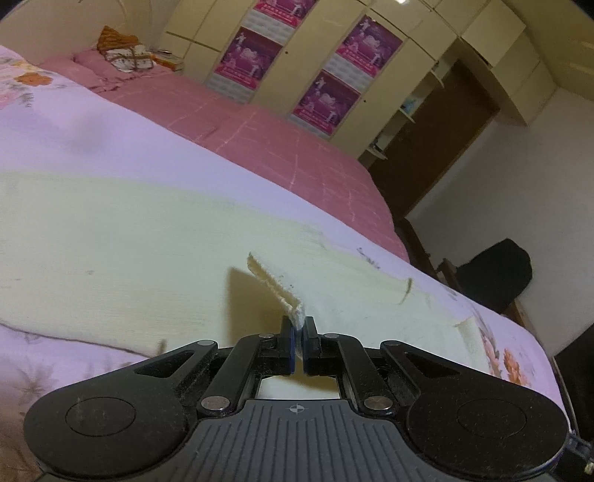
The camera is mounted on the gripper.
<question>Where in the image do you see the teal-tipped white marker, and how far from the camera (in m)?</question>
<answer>not found</answer>
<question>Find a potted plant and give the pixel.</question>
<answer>not in this picture</answer>
<question>What distance is the pink quilted cover located at [267, 148] from the camera at?</question>
<answer>1.10 m</answer>
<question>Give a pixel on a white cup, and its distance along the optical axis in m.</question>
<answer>not in view</answer>
<question>Could you check which is nearer to the camera, pixel [384, 178] or pixel [211, 67]?</question>
<answer>pixel [211, 67]</answer>
<question>distance from camera to pixel [426, 115]?</question>
<answer>2.44 m</answer>
